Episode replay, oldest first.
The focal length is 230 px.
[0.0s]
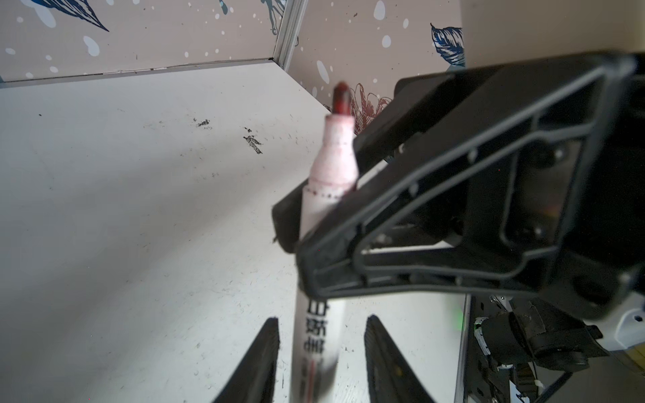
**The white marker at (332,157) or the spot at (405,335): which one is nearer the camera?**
the white marker at (332,157)

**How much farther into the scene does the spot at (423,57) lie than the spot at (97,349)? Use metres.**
0.313 m

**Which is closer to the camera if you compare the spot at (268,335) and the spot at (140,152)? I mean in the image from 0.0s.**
the spot at (268,335)

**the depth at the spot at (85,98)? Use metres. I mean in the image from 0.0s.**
0.339 m

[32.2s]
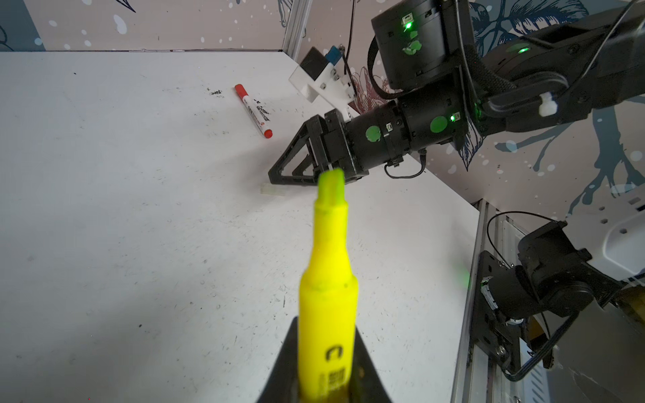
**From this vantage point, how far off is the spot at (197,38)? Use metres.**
0.535 m

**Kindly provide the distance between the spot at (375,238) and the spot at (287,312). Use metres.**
0.181 m

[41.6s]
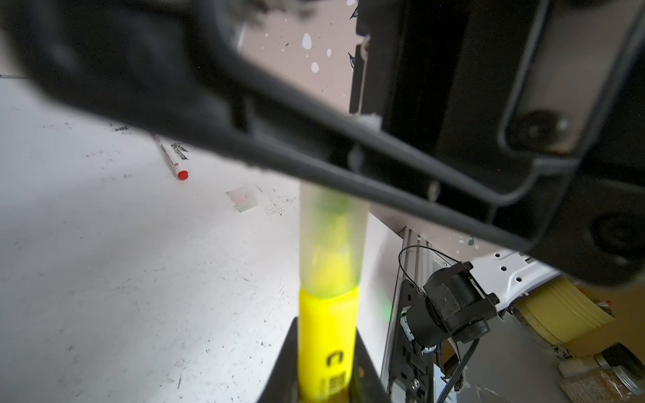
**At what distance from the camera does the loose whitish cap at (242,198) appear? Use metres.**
0.424 m

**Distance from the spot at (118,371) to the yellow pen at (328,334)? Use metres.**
0.264 m

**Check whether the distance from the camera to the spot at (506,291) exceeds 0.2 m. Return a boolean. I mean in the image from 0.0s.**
false

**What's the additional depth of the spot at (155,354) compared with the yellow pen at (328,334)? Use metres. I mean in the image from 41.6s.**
0.168 m

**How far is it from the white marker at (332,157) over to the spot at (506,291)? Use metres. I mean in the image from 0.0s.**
0.073 m

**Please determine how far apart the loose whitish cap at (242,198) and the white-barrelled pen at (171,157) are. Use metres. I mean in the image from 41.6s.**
0.135 m

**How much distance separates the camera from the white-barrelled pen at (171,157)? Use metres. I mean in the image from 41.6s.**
0.391 m

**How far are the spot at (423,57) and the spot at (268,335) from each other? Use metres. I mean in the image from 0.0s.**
0.607 m

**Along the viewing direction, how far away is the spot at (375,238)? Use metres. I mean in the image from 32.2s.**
0.368 m

